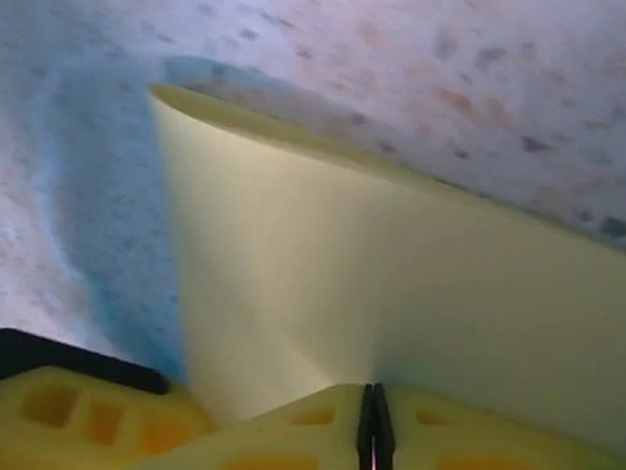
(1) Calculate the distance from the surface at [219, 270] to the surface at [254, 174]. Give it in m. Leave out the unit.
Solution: 0.026
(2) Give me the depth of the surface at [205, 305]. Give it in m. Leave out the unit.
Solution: 0.125
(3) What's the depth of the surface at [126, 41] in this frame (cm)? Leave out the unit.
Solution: 11.5
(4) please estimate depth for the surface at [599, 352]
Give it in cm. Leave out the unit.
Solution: 6.5
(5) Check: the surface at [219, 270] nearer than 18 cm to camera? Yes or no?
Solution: Yes.
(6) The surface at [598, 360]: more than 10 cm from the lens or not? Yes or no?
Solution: No.
